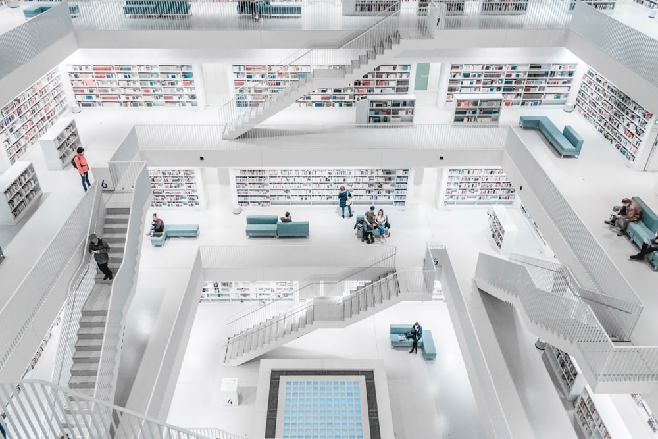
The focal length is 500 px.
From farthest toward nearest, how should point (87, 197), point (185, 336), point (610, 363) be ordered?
point (185, 336) > point (87, 197) > point (610, 363)

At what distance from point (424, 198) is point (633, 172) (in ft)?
21.0

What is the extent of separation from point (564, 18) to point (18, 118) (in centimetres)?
1488

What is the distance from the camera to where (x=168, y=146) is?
13.6 metres

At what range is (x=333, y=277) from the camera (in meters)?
14.3

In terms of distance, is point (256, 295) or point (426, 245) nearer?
point (426, 245)

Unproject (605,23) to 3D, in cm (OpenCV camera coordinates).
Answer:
(667, -474, 1204)

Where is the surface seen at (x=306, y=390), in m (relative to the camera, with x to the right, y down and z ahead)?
(-0.62, 4.65, 13.53)

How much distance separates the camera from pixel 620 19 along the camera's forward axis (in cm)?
1355

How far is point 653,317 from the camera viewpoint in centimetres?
829

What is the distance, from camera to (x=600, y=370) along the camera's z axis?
768 cm

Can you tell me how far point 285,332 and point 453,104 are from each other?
8160mm

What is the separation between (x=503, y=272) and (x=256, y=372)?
7.84 m

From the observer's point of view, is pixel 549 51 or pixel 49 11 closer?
pixel 49 11

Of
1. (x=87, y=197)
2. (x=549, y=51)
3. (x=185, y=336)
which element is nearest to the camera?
(x=87, y=197)

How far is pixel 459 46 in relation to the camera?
13453 millimetres

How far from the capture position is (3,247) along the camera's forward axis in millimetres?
9945

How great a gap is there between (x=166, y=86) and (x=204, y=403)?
9.51m

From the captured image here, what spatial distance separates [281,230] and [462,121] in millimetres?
6299

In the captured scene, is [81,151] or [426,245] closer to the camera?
[81,151]

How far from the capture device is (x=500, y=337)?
11859mm

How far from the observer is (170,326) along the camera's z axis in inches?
453

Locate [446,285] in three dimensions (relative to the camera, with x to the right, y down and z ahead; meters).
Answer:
(3.11, 1.76, 13.20)
